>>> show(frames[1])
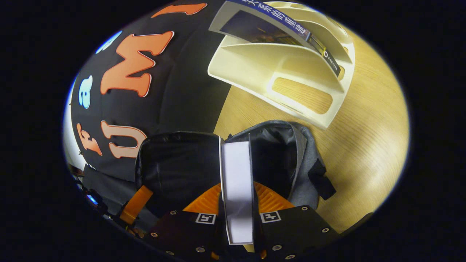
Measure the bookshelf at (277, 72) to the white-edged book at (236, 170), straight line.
30.3 centimeters.
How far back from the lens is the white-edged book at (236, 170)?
10.1 centimeters.
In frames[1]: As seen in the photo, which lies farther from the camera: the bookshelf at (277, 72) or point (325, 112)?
The bookshelf at (277, 72).
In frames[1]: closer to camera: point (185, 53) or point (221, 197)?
Point (221, 197).
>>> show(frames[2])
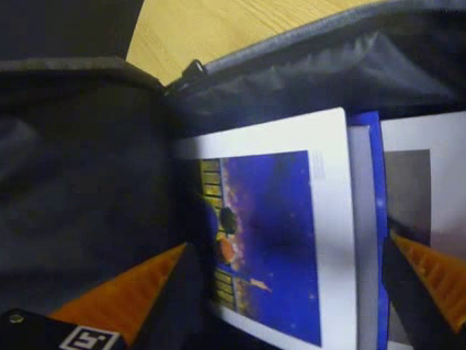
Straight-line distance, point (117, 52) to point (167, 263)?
47.3 centimeters.
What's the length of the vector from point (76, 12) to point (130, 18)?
9.1 centimeters.
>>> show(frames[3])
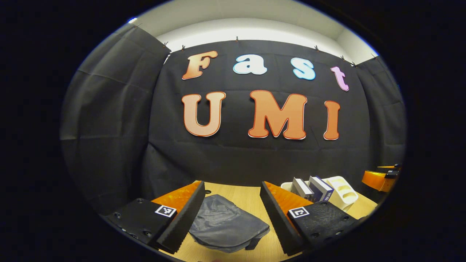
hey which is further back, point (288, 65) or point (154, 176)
Point (154, 176).
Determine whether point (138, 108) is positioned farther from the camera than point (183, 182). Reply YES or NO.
NO.
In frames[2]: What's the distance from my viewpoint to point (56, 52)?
43.5 centimeters.
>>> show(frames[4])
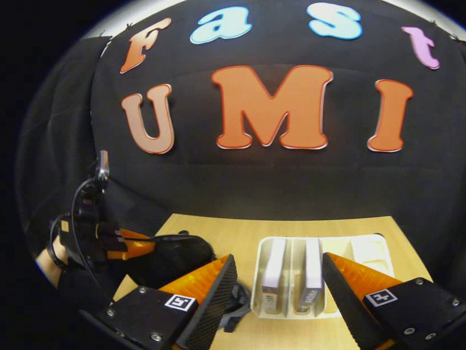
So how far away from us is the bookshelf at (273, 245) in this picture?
34.1 centimeters.
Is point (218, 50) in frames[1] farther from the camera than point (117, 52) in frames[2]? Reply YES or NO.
NO.
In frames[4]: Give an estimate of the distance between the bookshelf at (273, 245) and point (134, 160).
62.3 centimeters.
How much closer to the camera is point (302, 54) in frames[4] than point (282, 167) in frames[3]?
32.2 centimeters.
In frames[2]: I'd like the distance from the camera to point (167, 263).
13.3 centimeters.
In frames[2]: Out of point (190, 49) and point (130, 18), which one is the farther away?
Point (130, 18).
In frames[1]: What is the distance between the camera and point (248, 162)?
10.2 centimeters.
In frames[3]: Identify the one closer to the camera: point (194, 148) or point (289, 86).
Point (289, 86).
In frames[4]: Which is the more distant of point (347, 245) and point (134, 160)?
Point (134, 160).
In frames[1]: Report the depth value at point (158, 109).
43.3 centimeters.
